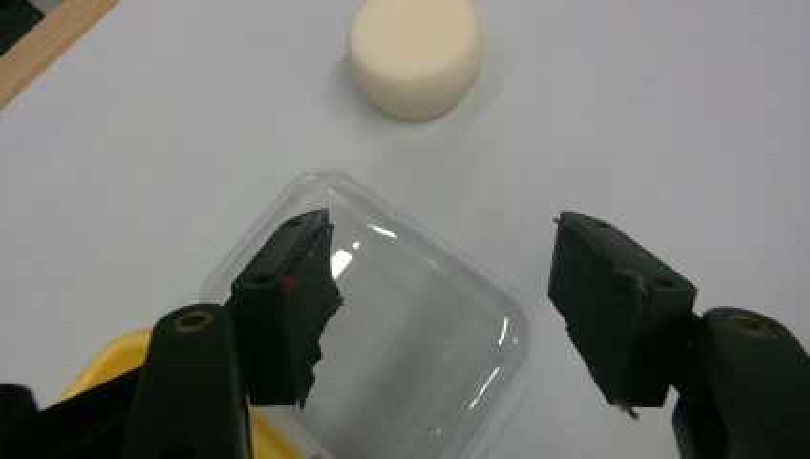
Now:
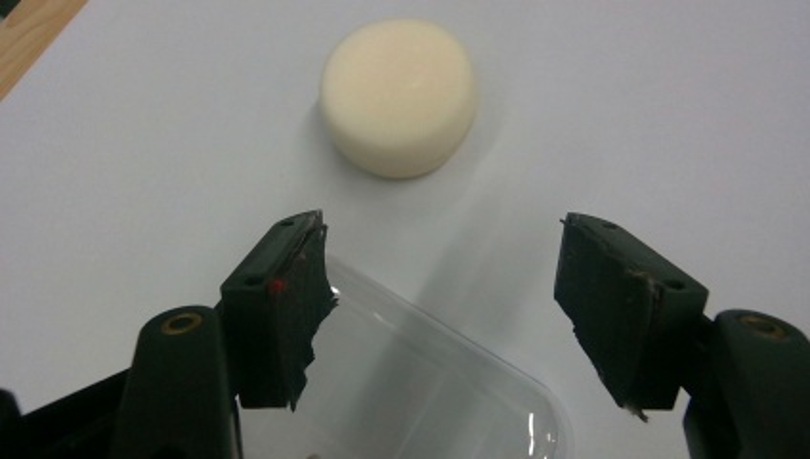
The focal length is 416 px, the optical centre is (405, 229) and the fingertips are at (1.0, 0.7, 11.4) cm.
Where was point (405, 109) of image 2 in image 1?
[420, 53]
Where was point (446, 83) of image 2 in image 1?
[455, 31]
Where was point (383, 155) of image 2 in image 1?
[399, 99]
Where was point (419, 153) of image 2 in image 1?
[431, 97]
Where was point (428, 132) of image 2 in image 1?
[439, 77]
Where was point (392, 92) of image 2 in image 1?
[411, 39]
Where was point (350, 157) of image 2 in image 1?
[372, 101]
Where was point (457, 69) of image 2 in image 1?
[468, 23]
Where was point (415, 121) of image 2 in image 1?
[428, 63]
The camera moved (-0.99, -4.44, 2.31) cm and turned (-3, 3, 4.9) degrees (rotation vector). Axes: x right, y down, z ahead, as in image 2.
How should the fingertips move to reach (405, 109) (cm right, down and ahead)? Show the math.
In image 1: (420, 53)
Lens distortion: small
Without the rotation = (420, 53) rotated by (3, -3, -4.9) degrees = (382, 27)
Parallax in y = 27 − 109 = -82 px
Pixels from centre = 27 − 229 = -202 px
Depth = (focal length × move down − pixels from centre × move ahead) ÷ parallax = (416 × (-4.44) − (-202) × 2.31) ÷ (-82) = (-1847.04 − (-466.62)) ÷ (-82) = -1380.42 ÷ (-82) = 16.8 cm
Right of the camera = (x − centre x) × depth ÷ focal length = (405 − 405) × 16.8 ÷ 416 = 0.0 cm
Down from the camera = (y − centre y) × depth ÷ focal length = (109 − 229) × 16.8 ÷ 416 = -4.8 cm
Offset = (right, down, depth) − fingertips = (0.0, -4.8, 16.8) − (1.0, 0.7, 11.4) = (-1.0, -5.5, 5.4) cm
Between the fingers? no
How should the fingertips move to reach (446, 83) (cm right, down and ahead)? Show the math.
In image 1: (455, 31)
Lens distortion: small
Without the rotation = (455, 31) rotated by (3, -3, -4.9) degrees = (416, 2)
Parallax in y = 2 − 83 = -81 px
Pixels from centre = 2 − 229 = -227 px
Depth = (focal length × move down − pixels from centre × move ahead) ÷ parallax = (416 × (-4.44) − (-227) × 2.31) ÷ (-81) = (-1847.04 − (-524.37)) ÷ (-81) = -1322.67 ÷ (-81) = 16.3 cm
Right of the camera = (x − centre x) × depth ÷ focal length = (446 − 405) × 16.3 ÷ 416 = 1.6 cm
Down from the camera = (y − centre y) × depth ÷ focal length = (83 − 229) × 16.3 ÷ 416 = -5.7 cm
Offset = (right, down, depth) − fingertips = (1.6, -5.7, 16.3) − (1.0, 0.7, 11.4) = (0.6, -6.4, 4.9) cm
Between the fingers? no
